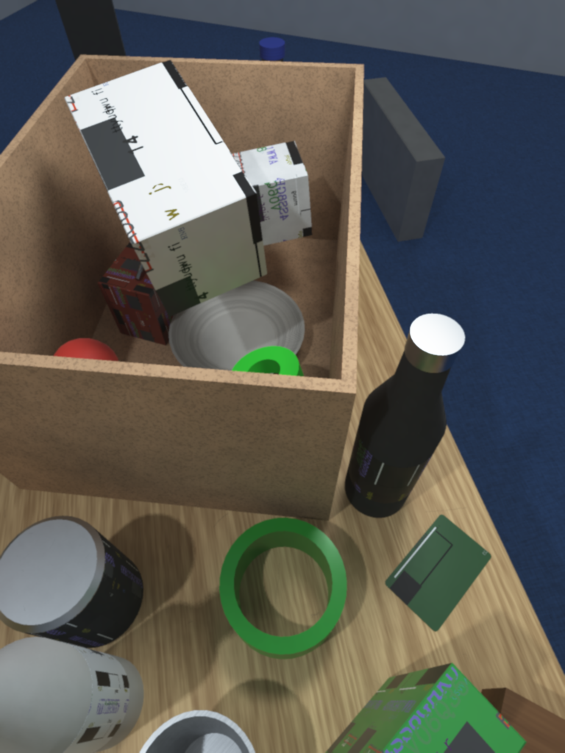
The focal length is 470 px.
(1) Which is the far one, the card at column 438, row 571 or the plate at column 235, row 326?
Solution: the plate
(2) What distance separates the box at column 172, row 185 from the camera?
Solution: 33.3 cm
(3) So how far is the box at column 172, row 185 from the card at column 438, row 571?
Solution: 38.0 cm
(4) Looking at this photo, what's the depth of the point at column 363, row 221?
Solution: 199.7 cm
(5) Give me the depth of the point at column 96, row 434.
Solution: 33.5 cm
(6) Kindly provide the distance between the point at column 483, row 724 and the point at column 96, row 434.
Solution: 27.9 cm
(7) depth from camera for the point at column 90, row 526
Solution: 33.0 cm
